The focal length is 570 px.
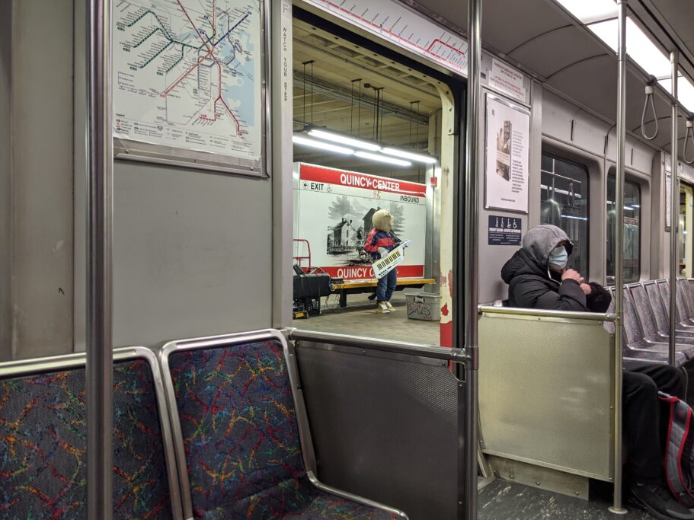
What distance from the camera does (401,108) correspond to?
416 inches

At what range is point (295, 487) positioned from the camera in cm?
190

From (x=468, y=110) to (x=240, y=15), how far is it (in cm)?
110

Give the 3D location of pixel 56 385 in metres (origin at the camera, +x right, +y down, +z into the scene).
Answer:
(-0.76, 0.33, 1.49)

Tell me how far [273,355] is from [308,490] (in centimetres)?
47

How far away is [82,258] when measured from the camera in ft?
5.46

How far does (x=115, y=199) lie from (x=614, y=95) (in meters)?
4.78

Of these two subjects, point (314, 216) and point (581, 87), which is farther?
point (314, 216)

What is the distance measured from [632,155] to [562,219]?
204cm

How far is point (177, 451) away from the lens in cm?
165

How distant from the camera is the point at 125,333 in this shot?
179 centimetres

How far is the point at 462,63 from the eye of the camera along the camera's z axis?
3652 mm

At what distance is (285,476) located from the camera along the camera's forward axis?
190 cm

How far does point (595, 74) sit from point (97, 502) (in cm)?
473

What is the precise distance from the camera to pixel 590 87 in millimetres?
4796

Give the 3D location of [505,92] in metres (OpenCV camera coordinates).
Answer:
(1.14, -1.20, 4.08)

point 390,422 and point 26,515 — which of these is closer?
point 26,515

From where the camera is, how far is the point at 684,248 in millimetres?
9897

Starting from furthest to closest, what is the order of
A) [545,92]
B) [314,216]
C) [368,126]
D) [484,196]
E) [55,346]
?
[368,126]
[314,216]
[545,92]
[484,196]
[55,346]

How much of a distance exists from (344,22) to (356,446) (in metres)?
1.97

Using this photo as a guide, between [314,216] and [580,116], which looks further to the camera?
[314,216]

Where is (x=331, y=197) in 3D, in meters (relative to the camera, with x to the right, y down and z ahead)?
(-0.28, -1.09, 9.93)

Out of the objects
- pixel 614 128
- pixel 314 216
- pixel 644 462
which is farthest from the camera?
pixel 314 216
